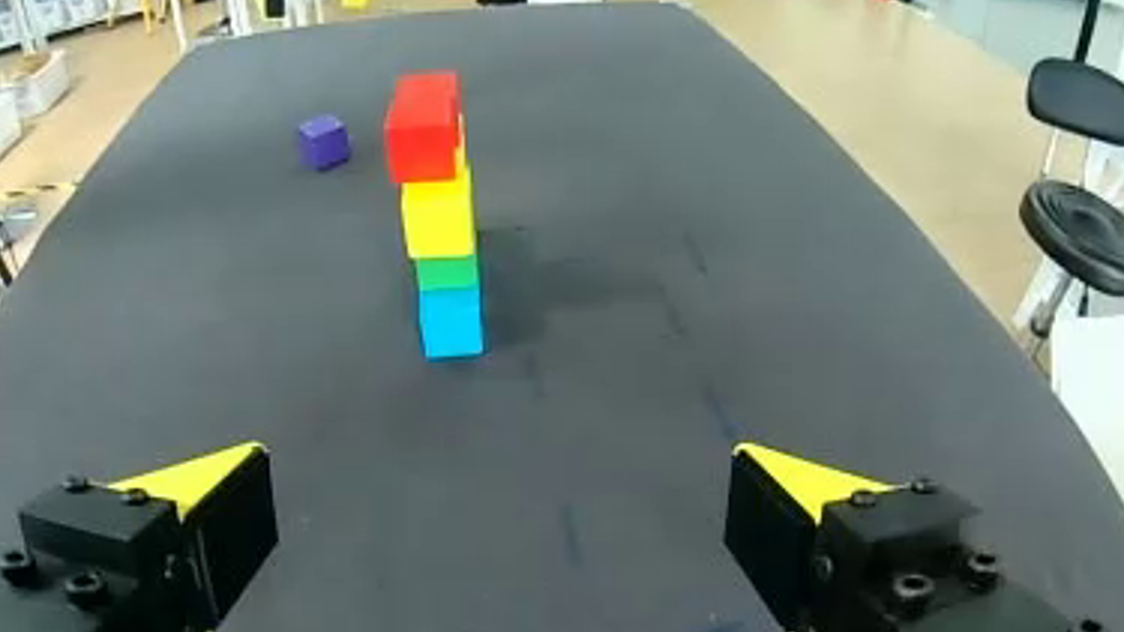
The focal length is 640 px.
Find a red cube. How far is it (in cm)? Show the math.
Pixel: (427, 106)
Endpoints: (385, 128), (460, 128)
Span in pixels = 460 − 385 = 75 px
Physical span ≈ 3.3 cm
Depth = focal length × physical span ÷ span in pixels = 640 × 3.3 ÷ 75 = 28.2 cm
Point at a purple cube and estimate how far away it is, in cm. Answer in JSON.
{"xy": [319, 136], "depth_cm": 46.4}
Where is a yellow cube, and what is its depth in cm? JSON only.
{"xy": [439, 223], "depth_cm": 28.5}
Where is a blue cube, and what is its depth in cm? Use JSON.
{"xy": [448, 313], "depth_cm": 30.9}
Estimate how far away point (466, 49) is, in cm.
68.1
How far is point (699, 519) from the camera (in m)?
0.242
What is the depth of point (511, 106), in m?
0.558
